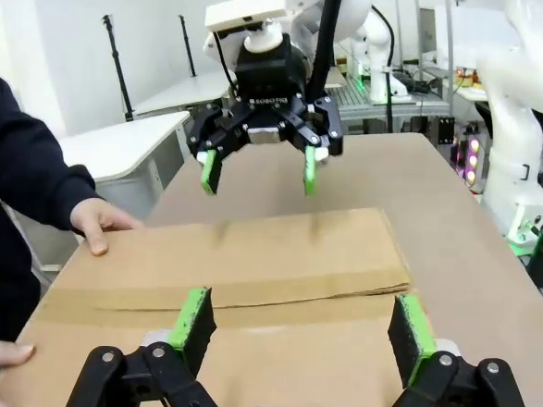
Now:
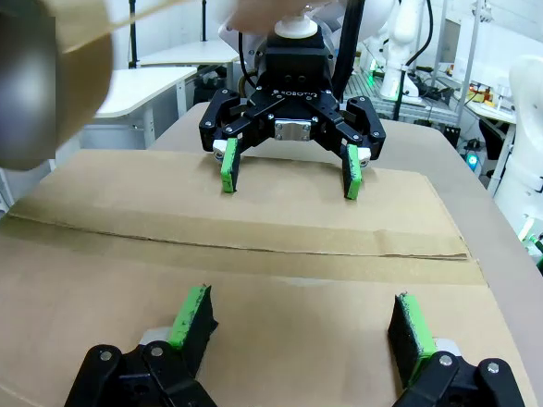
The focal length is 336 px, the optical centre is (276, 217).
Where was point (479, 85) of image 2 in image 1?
[465, 70]
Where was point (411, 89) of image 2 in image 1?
[398, 88]
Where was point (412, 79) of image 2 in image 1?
[399, 76]
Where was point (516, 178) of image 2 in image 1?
[500, 169]
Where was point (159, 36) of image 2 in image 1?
[150, 80]
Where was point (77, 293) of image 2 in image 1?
hidden
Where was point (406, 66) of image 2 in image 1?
[388, 67]
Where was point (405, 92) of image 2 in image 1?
[393, 92]
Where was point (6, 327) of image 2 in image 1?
[62, 394]
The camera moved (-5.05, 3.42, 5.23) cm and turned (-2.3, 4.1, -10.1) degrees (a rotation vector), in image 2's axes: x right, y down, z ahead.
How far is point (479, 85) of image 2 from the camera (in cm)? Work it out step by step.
In image 1: (465, 70)
Lens distortion: too large to triangulate
Estimated depth ≈ 144.7 cm
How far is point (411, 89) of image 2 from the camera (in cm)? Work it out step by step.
In image 1: (398, 88)
Lens distortion: too large to triangulate
Estimated depth ≈ 146.2 cm
